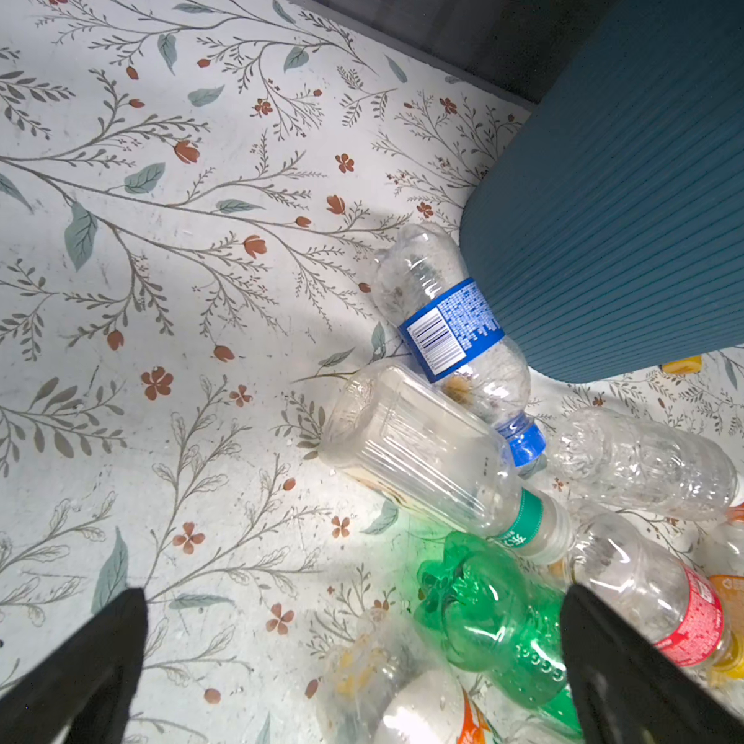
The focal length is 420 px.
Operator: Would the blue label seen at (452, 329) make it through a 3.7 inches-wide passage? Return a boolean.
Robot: true
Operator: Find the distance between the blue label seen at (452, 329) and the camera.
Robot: 9.9 inches
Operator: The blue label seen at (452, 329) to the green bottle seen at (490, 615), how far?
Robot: 5.7 inches
